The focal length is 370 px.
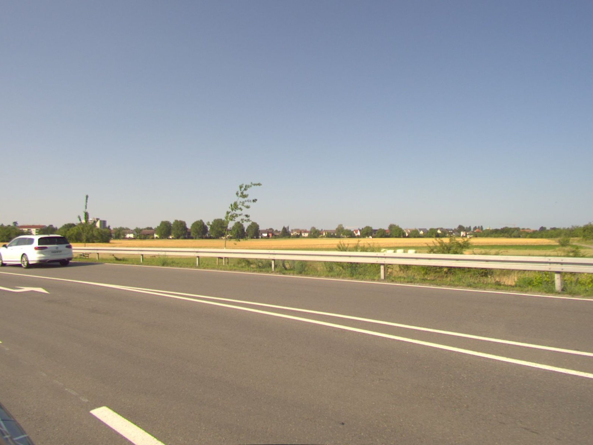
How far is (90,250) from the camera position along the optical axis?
19.6 meters

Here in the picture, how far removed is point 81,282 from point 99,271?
3776 millimetres

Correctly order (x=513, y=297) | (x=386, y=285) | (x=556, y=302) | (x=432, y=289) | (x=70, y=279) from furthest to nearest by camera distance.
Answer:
(x=70, y=279), (x=386, y=285), (x=432, y=289), (x=513, y=297), (x=556, y=302)

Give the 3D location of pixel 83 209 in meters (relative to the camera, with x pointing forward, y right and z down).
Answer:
(28.08, -16.52, -0.98)

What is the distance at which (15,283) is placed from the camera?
1147 centimetres

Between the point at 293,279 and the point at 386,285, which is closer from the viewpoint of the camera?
the point at 386,285

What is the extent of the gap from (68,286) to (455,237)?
2333cm

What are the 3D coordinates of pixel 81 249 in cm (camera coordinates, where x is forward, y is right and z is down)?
(1617, -958, 116)

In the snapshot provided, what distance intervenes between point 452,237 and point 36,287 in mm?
23450

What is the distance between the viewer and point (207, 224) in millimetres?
20159

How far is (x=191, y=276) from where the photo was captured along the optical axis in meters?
12.1

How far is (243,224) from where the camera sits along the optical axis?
813 inches

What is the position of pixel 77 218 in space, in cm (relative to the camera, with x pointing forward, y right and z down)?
(2763, -1670, -26)

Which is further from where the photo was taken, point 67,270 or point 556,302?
point 67,270

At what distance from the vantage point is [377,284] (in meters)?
9.58

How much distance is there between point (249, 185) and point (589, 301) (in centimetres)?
1583

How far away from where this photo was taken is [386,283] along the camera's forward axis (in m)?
9.78

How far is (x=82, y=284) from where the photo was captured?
1081 cm

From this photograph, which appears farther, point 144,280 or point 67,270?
point 67,270

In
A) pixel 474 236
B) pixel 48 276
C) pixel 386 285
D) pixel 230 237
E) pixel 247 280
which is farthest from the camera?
pixel 474 236

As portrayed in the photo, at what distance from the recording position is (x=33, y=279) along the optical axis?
12.4 m

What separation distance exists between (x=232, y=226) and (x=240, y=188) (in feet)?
6.79

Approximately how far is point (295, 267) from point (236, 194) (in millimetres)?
8635
